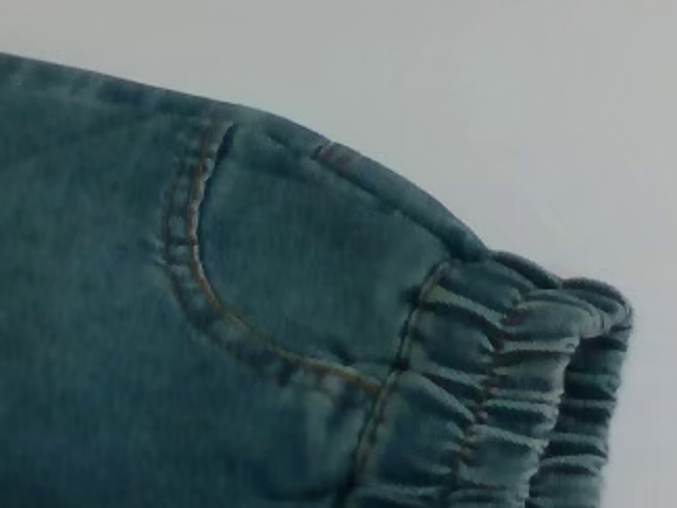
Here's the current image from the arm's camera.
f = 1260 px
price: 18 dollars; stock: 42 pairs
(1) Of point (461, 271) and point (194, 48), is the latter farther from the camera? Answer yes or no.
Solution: Yes.
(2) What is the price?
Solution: 18 dollars
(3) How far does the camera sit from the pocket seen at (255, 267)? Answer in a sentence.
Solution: The pocket seen at (255, 267) has a depth from the camera of 34.5 centimetres.
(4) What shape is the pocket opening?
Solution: It is a curved, scooped shape.
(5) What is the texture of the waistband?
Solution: Gathered and ruffled
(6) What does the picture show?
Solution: A close-up of blue denim clothing with a gathered elastic waistband and a stitched pocket, lying against a plain pale grey background.
